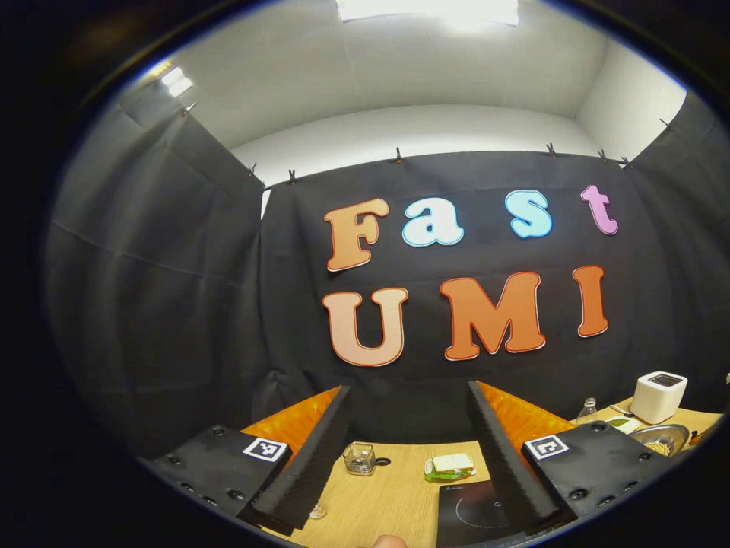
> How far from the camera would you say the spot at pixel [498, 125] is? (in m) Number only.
1.416
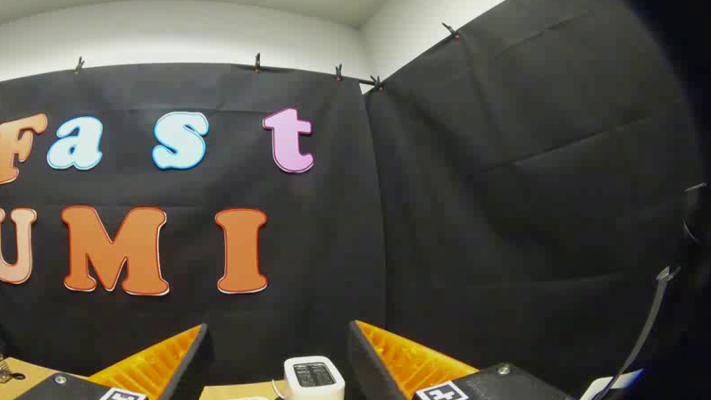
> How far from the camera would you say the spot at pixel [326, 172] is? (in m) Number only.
1.041
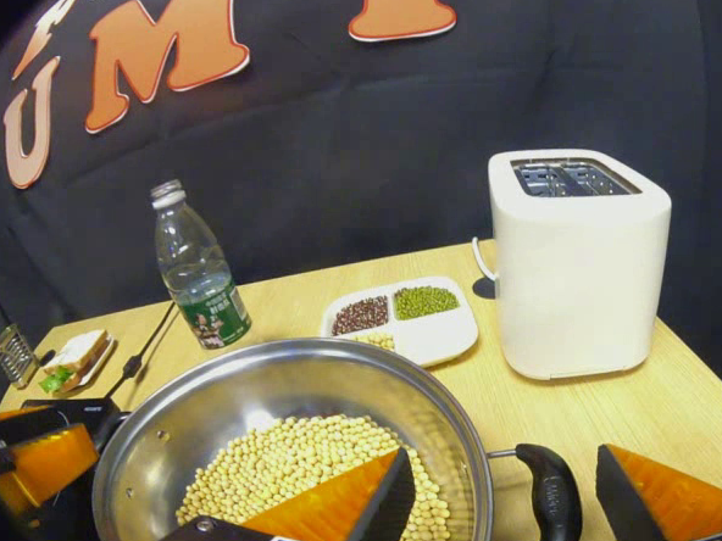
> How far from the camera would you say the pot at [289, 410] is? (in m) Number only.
0.277
